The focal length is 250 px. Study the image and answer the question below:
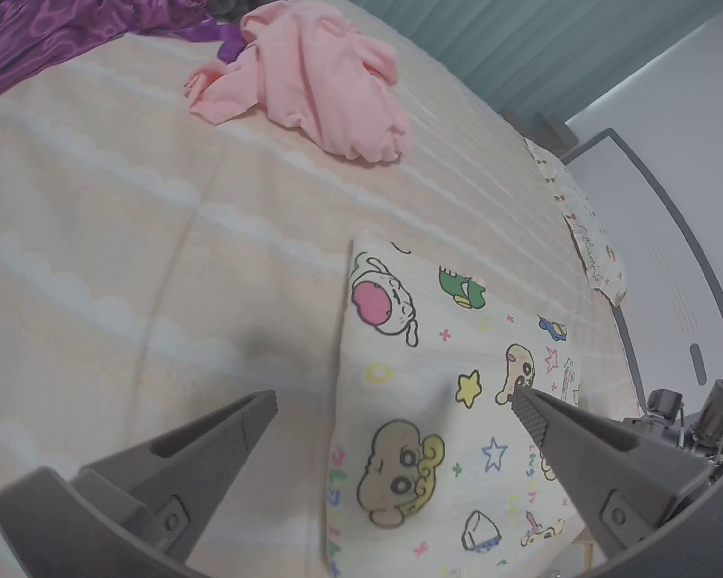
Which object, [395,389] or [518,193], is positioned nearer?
[395,389]

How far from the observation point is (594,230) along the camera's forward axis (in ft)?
2.006

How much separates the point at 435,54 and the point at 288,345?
1.533 meters

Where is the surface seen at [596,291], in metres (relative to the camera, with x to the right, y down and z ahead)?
(0.753, 0.024, 0.610)

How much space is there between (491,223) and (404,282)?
0.807 ft

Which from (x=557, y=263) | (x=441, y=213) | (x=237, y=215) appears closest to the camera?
(x=237, y=215)

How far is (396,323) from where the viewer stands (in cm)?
13.6

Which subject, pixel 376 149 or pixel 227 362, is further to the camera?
pixel 376 149

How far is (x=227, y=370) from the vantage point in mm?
114

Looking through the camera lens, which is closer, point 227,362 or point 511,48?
point 227,362

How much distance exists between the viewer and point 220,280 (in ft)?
0.423

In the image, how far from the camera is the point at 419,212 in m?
0.241

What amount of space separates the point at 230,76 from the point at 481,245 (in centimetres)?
30.7

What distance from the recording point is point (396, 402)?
0.111 metres

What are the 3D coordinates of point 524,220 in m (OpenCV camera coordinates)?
(0.319, -0.133, 0.423)

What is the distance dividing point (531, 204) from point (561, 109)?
54.42 inches

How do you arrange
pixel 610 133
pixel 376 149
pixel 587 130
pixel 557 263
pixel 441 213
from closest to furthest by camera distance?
pixel 376 149
pixel 441 213
pixel 557 263
pixel 610 133
pixel 587 130

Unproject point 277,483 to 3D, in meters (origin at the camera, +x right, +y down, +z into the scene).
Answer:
(-0.042, 0.092, 0.102)

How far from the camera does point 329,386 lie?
5.32 inches

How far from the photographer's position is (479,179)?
1.226ft

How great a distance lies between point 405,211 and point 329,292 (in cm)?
12.0

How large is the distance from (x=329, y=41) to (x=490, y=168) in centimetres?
41.5

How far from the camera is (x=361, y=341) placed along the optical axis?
0.125 meters
